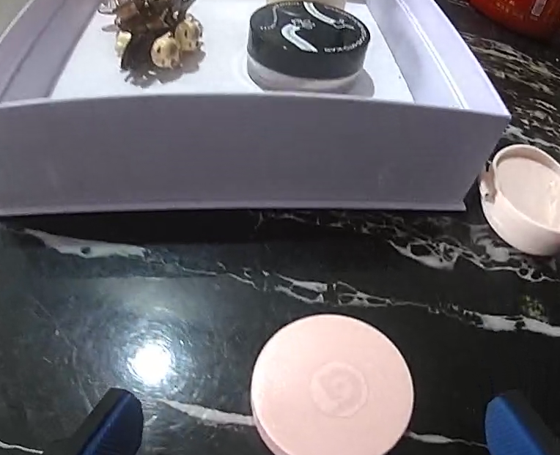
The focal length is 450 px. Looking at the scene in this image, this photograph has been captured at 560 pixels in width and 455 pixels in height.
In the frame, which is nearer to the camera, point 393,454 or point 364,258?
point 393,454

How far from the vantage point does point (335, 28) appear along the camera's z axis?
0.768 feet

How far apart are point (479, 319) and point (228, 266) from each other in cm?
10.6

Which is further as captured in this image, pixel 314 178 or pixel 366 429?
pixel 314 178

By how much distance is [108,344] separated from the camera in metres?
0.15

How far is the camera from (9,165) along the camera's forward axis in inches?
6.26

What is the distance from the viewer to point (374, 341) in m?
0.14

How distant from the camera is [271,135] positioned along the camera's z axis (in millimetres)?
164

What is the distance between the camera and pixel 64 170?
16.6 cm

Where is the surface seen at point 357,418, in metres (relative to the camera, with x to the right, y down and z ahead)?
(0.022, 0.056, 0.122)

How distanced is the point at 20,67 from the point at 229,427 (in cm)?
19.5

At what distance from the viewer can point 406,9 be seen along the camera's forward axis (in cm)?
26.0

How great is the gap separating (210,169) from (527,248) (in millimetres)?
150

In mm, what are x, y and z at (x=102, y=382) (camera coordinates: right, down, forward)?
(-64, 53, 143)

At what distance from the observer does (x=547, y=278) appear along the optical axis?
0.19 metres

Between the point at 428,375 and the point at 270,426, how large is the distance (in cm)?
6.9
